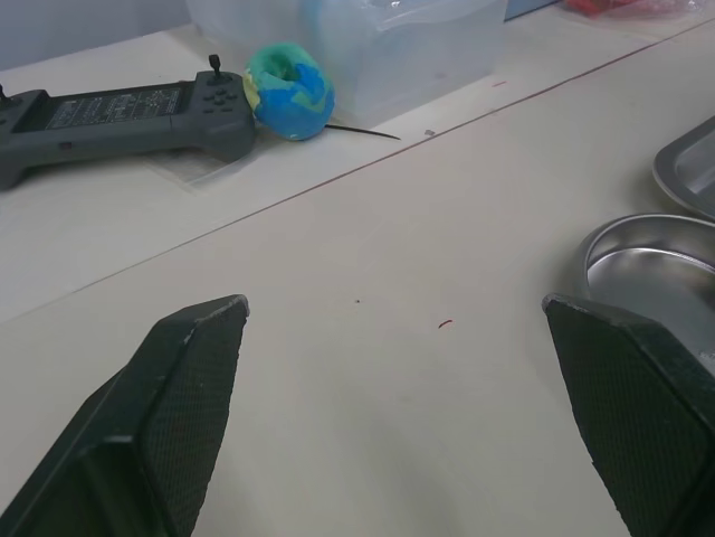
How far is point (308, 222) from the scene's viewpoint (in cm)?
27.9

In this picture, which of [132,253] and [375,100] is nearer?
[132,253]

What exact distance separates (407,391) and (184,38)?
20.14 inches

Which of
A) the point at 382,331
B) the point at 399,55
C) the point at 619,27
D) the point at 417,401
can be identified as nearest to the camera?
the point at 417,401

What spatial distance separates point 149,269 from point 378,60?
0.211 meters

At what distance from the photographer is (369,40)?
294mm

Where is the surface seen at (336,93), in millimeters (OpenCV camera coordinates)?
(-17, -134, 333)

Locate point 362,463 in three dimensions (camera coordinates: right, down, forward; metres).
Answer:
(0.001, 0.077, 0.175)

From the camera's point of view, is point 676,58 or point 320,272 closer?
point 320,272

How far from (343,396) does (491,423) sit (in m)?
0.064

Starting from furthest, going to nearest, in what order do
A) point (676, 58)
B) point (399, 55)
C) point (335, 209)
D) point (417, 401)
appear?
point (676, 58) > point (399, 55) > point (335, 209) > point (417, 401)

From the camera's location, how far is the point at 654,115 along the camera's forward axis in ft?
1.122

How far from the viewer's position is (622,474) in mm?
72

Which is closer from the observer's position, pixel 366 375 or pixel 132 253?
pixel 366 375

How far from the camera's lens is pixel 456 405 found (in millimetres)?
190

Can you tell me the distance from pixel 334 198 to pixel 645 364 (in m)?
0.244

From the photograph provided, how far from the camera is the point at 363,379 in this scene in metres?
0.201

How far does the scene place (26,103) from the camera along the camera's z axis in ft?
1.109

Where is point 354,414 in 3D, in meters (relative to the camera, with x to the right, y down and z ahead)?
(-0.002, 0.063, 0.190)

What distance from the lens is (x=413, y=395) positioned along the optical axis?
7.64 inches

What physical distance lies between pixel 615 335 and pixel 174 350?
0.072 metres

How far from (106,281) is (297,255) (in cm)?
11.2

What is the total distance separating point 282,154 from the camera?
33.3 centimetres
